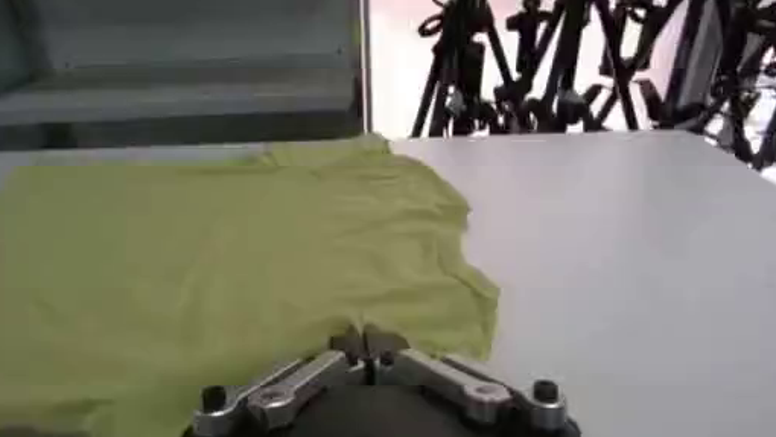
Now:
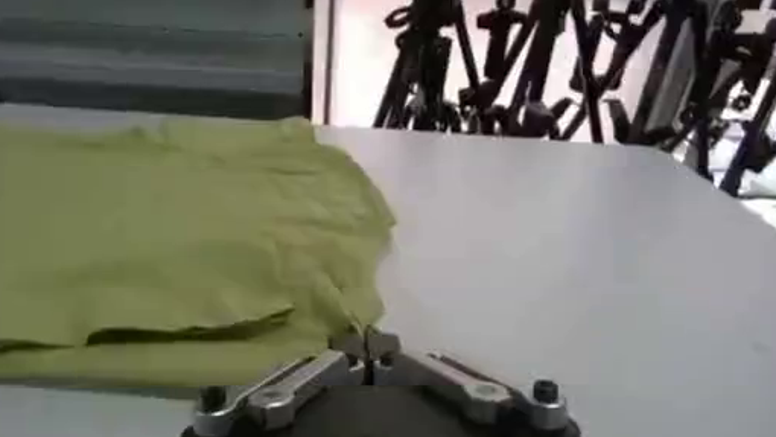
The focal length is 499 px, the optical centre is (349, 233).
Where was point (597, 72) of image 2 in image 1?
[625, 56]
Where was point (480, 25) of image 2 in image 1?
[509, 26]
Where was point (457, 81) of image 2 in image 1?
[492, 80]
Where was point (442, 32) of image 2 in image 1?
[474, 38]
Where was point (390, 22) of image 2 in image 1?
[423, 31]
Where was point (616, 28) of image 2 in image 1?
[641, 12]
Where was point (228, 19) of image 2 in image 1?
[274, 44]
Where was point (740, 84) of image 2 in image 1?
[770, 51]
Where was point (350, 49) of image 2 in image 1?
[387, 59]
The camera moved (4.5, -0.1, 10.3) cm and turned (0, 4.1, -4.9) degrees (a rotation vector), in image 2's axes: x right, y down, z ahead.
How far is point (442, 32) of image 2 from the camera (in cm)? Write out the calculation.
Same point in image 1: (474, 38)
Lens distortion: small
Without the rotation = (474, 38) rotated by (0, -4.1, 4.9) degrees = (453, 51)
Parallax in y = 51 - 32 = 19 px
Pixels from centre = 51 - 233 = -182 px
Depth = (focal length * move down - pixels from centre * move ahead) / parallax = (499 * (-0.1) - (-182) * 10.3) / 19 = (-49.9 - (-1874.6)) / 19 = 1824.7 / 19 = 96.0 cm
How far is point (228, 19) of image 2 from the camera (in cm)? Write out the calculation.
Same point in image 1: (274, 44)
Lens distortion: small
Without the rotation = (274, 44) rotated by (0, -4.1, 4.9) degrees = (254, 34)
Parallax in x = 254 - 228 = 26 px
Pixels from centre = 254 - 349 = -95 px
Depth = (focal length * move right - pixels from centre * move ahead) / parallax = (499 * 4.5 - (-95) * 10.3) / 26 = (2245.5 - (-978.5)) / 26 = 3224 / 26 = 124.0 cm
